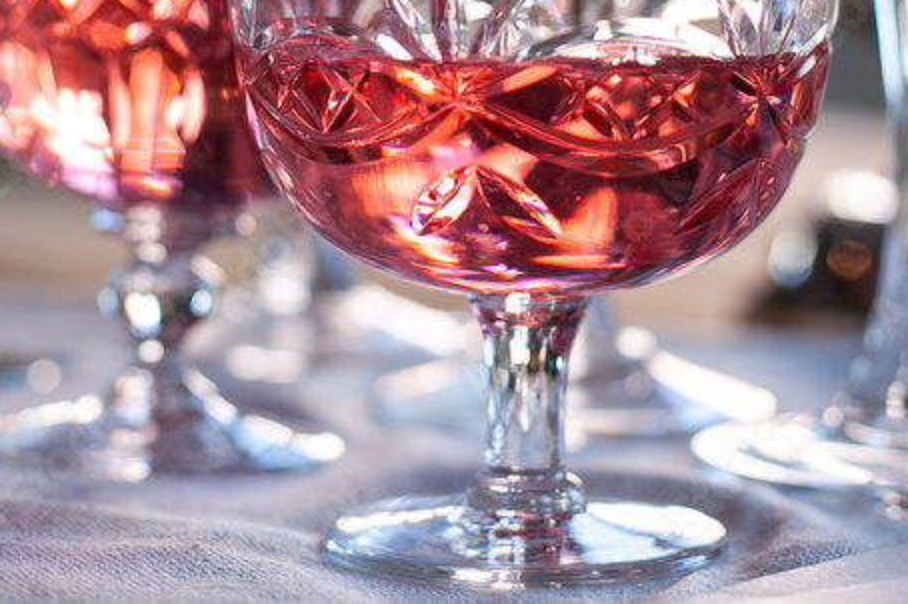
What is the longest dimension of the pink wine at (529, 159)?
~2.9 inches
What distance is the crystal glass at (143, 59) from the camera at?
~21.0 inches
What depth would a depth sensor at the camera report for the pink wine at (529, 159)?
~18.3 inches
